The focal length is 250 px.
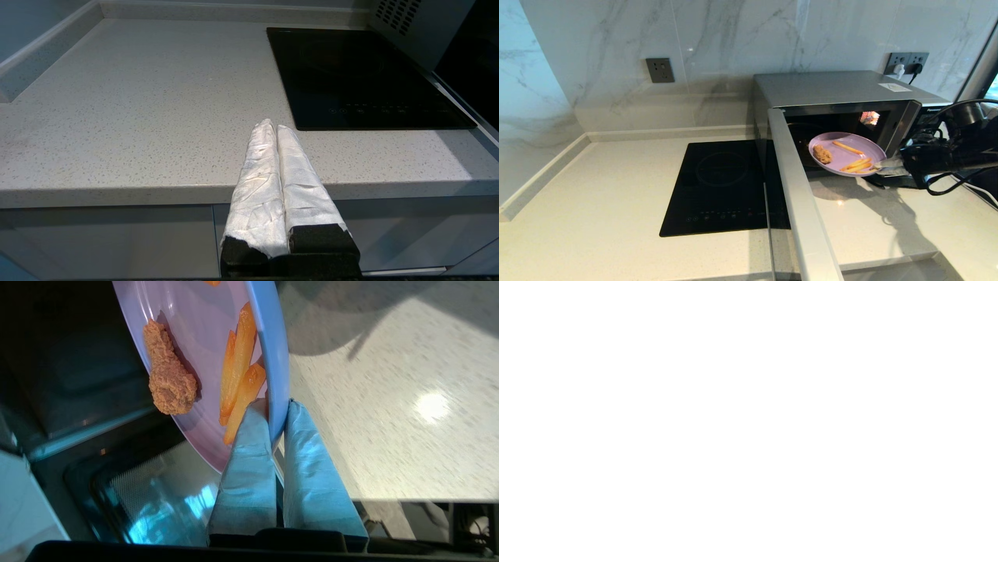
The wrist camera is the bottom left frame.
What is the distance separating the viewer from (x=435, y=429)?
0.664 ft

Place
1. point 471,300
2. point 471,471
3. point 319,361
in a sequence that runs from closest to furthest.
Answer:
point 471,300, point 471,471, point 319,361

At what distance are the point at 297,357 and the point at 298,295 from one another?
0.204 feet

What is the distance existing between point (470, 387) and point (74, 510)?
389 mm

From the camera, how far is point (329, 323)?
0.761 feet

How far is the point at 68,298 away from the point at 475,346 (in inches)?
16.22

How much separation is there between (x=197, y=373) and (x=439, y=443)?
20.8cm

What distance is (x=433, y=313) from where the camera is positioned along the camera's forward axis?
17.0 centimetres

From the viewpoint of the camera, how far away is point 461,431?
7.45 inches

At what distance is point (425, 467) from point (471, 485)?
33mm

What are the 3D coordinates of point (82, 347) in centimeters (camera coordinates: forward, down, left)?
(30.9, -9.3, 20.8)

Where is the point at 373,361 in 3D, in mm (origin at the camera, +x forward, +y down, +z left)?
(216, -53, -107)

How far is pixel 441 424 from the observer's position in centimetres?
19.7

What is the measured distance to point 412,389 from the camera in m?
0.202

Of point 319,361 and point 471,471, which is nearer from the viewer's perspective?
point 471,471

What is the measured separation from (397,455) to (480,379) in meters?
0.094

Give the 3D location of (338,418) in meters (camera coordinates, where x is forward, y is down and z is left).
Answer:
(0.272, -0.005, -0.096)

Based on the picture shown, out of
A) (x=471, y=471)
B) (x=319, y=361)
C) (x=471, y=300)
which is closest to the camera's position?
(x=471, y=300)

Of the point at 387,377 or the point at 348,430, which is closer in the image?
the point at 387,377

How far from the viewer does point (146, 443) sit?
0.332 metres

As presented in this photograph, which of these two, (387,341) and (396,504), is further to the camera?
(396,504)

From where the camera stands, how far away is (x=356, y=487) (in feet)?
0.970

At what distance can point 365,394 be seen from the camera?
9.29 inches
